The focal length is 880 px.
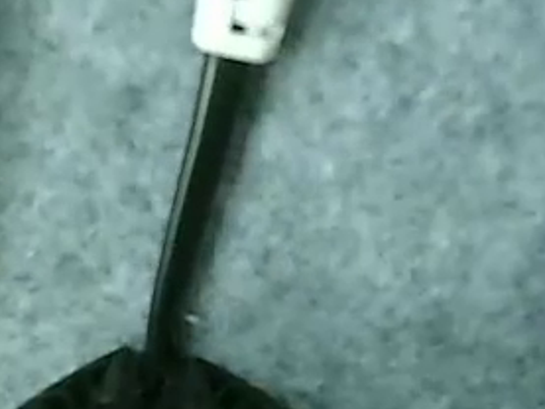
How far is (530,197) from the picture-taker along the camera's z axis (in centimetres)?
11.8

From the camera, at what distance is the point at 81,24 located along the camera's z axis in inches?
4.31

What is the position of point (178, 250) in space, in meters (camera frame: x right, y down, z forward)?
(-0.012, 0.006, 0.117)

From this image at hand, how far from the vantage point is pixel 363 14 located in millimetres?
109

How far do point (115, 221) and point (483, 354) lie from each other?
5.5 centimetres

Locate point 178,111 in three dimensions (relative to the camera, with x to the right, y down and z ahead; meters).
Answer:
(-0.012, -0.012, 0.114)

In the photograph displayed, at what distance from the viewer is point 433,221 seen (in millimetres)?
119

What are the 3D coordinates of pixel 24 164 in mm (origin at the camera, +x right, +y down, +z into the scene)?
(-33, -5, 116)

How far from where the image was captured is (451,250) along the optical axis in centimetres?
12.0

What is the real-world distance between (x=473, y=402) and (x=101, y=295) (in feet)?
0.182

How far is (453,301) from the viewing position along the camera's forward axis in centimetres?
12.3

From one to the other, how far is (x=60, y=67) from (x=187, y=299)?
0.036 m

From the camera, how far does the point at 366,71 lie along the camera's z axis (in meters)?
0.111

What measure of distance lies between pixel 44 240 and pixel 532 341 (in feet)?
0.227

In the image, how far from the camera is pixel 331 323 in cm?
12.5

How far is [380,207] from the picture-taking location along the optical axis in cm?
11.8

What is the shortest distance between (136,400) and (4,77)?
0.147 feet

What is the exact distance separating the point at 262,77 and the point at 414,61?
0.019 meters
